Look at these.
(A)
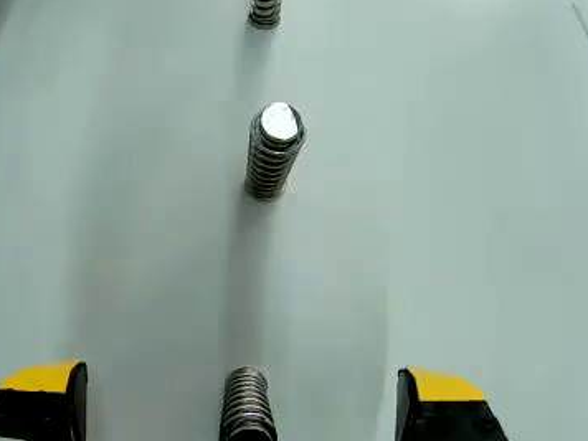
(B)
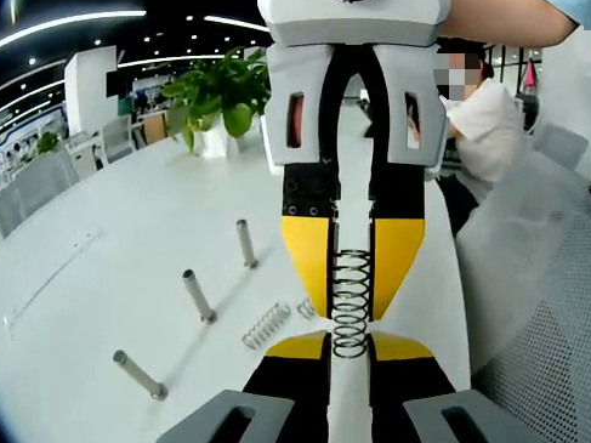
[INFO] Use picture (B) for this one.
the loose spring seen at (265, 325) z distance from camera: 20.7 cm
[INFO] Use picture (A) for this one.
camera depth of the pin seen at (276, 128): 9.1 cm
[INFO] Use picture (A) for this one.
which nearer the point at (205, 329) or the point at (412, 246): the point at (205, 329)
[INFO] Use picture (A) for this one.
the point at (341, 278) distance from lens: 14.8 cm
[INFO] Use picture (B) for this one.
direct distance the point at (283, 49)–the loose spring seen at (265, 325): 19.9 cm
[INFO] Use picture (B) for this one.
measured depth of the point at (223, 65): 54.0 cm
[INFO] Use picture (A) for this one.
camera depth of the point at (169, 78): 15.0 cm
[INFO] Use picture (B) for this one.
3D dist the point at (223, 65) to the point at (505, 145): 89.9 cm
